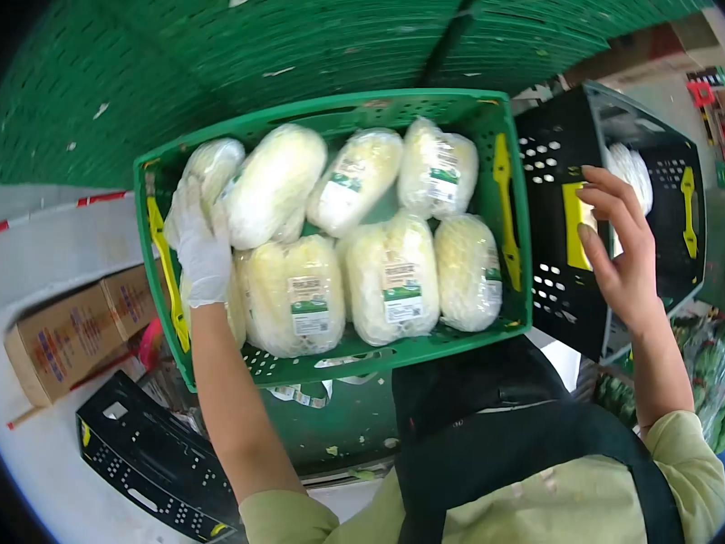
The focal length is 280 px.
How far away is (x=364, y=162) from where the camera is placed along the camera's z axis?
1.491ft

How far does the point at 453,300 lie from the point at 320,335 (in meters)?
0.213

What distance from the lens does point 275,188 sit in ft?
1.110

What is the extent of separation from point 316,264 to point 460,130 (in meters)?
0.404

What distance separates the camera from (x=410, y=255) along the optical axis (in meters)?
0.397

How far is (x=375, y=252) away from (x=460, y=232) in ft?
0.464

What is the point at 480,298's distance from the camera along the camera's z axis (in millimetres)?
384

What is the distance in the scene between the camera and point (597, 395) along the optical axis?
133.1 cm

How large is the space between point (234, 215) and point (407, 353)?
33.5 cm

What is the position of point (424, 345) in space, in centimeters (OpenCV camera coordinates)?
(9.9, 11.9, 43.3)

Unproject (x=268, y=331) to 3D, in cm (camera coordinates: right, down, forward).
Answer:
(-14.6, 9.2, 40.7)

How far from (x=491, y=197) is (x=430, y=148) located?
0.471 ft

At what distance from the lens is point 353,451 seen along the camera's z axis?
4.568 feet

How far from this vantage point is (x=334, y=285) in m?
0.439

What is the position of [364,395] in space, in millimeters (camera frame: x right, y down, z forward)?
(2, 614, 1298)

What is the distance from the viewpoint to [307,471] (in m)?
1.416

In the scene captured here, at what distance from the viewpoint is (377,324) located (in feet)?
1.343

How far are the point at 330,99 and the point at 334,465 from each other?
6.007 ft
